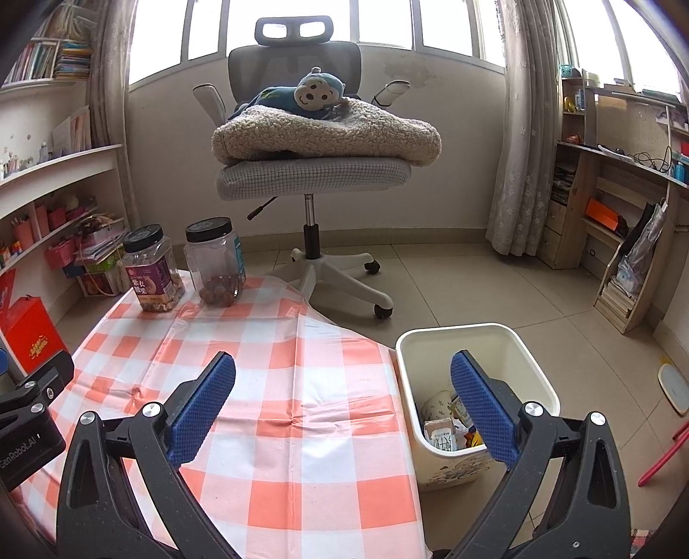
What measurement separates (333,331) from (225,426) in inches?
8.74

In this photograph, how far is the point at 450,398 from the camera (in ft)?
1.590

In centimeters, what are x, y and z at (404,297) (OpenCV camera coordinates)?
(22.4, 6.0, 97.7)

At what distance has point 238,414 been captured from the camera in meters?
0.282

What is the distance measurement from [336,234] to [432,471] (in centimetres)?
121.8

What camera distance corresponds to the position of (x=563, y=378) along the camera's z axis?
56.5 centimetres

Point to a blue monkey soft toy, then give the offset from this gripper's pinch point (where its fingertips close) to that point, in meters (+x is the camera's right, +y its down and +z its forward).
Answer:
(302, 97), offset (-0.100, -0.462, 0.372)

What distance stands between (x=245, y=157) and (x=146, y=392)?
50.5 cm

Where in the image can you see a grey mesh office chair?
(310, 176)

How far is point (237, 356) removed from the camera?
37.2 cm

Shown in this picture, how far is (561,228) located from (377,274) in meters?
1.055

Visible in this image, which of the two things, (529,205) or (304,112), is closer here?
(304,112)

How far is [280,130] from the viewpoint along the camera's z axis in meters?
0.477

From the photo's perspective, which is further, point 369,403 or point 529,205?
point 529,205

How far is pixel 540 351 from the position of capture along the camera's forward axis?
679 mm

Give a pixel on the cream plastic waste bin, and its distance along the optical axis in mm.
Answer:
(530, 366), 331 mm

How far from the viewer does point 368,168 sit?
1.773 feet

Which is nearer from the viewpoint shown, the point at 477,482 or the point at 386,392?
the point at 386,392

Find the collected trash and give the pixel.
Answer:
[444,426]

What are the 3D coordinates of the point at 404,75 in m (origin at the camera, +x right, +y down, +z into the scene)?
(0.294, -1.010, 0.991)

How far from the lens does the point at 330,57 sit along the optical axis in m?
0.768

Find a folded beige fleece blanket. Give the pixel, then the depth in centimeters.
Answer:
(327, 133), 49.6 centimeters
